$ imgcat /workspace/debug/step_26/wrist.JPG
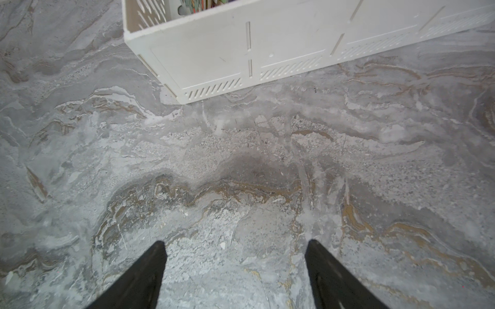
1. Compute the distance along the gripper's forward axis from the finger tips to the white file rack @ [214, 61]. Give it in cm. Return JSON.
{"estimate_cm": 10.1}
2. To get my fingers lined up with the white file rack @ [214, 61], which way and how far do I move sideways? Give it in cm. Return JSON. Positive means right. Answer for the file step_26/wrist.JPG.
{"right_cm": -2.1}
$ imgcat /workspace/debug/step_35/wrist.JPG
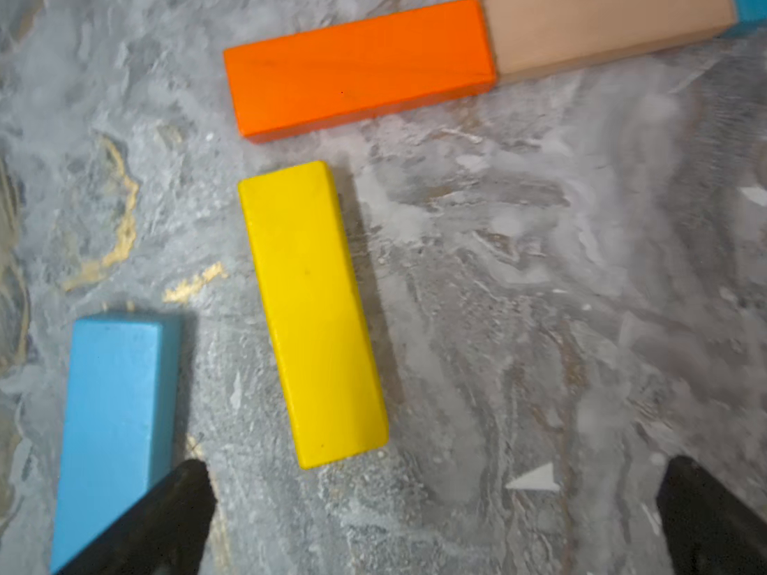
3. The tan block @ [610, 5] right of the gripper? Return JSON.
{"estimate": true}
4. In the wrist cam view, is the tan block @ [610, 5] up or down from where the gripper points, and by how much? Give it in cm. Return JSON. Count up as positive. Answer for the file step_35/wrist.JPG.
{"up_cm": 7.7}
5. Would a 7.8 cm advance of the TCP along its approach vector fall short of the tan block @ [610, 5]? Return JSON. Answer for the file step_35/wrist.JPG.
{"estimate": true}
